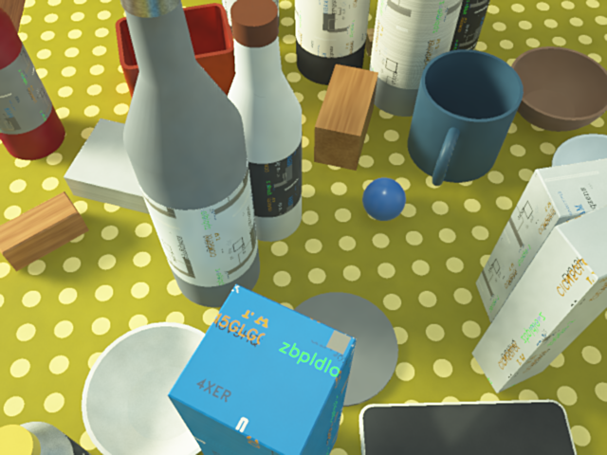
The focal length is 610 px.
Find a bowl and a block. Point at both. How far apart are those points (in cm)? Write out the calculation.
Bowl: at (561, 88), depth ~ 65.4 cm
Block: at (41, 231), depth ~ 52.7 cm
Difference across the image ~ 52.7 cm
Depth difference = 65.4 - 52.7 = 12.7 cm
Total distance = sqrt(difference across the image**2 + depth difference**2) = sqrt(52.7**2 + 12.7**2) = 54.2 cm
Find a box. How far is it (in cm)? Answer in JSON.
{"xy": [548, 302], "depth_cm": 36.9}
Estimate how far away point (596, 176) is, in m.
0.39
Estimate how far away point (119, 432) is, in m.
0.46
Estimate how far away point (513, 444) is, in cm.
45.5
